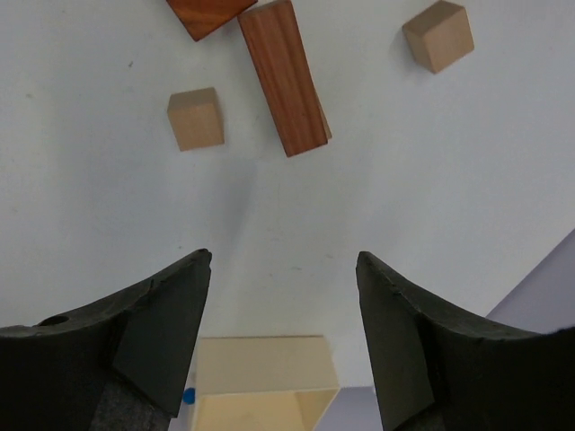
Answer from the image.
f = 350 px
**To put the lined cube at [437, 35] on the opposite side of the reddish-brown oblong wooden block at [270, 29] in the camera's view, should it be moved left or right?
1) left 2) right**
1

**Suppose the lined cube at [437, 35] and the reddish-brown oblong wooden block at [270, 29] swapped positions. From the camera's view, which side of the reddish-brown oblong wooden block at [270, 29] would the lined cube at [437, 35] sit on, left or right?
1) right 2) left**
2

